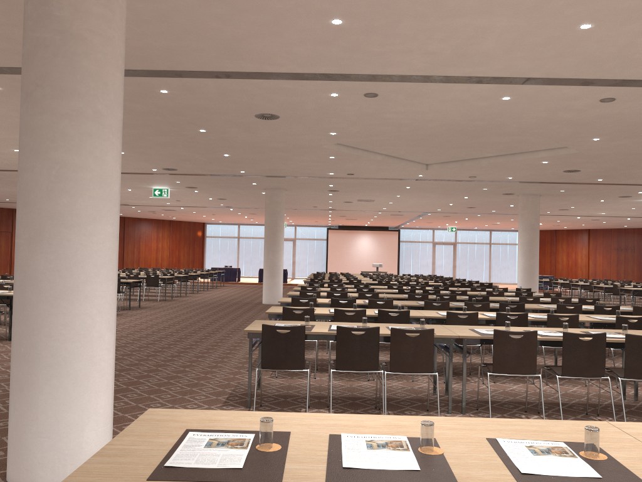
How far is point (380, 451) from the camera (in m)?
2.229
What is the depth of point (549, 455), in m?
2.207
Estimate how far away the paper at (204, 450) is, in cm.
220.5
